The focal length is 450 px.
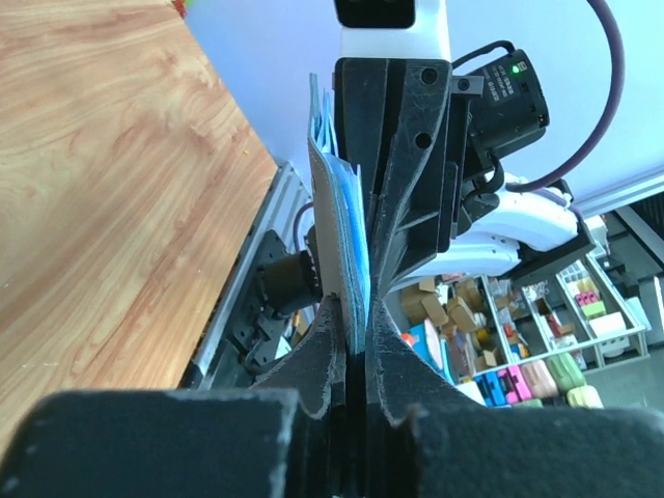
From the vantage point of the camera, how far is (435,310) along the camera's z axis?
4.342 meters

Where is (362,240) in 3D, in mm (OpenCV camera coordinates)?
(8, -2, 122)

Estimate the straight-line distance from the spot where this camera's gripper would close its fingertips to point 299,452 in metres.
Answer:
0.109

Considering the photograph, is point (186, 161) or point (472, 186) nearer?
point (472, 186)

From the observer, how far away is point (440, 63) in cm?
21.3

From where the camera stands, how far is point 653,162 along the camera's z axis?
0.709 m

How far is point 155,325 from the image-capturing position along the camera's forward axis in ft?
1.198

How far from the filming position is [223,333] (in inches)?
17.32

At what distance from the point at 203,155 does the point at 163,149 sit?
69 millimetres

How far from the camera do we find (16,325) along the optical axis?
0.886 ft

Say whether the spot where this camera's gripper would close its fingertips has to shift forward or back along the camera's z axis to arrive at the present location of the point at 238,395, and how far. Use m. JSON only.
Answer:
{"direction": "back", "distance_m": 0.114}

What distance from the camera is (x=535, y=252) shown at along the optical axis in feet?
1.722

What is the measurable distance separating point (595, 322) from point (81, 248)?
4.703 m

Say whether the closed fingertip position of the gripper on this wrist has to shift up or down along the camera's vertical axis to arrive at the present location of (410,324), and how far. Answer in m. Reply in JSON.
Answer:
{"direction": "down", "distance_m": 0.728}

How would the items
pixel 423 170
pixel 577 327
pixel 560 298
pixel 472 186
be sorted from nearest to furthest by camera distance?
pixel 423 170, pixel 472 186, pixel 577 327, pixel 560 298

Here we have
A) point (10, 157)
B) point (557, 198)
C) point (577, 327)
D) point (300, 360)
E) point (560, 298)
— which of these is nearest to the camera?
point (300, 360)

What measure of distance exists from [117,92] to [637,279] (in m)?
5.054

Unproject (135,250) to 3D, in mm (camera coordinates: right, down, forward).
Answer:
(-160, 1, 377)

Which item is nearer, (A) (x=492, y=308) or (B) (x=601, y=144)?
(B) (x=601, y=144)

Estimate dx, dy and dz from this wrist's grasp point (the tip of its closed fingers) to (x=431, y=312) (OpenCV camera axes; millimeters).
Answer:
(967, 607, 4196)

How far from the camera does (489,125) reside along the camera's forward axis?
0.951 feet

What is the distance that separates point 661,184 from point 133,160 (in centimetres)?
78.6

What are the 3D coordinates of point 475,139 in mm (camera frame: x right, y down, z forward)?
(97, -74, 298)

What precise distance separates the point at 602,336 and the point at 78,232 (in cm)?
458.0

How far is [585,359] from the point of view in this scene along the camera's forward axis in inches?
162.96

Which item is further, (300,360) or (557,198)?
(557,198)

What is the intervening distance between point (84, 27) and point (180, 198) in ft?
0.572
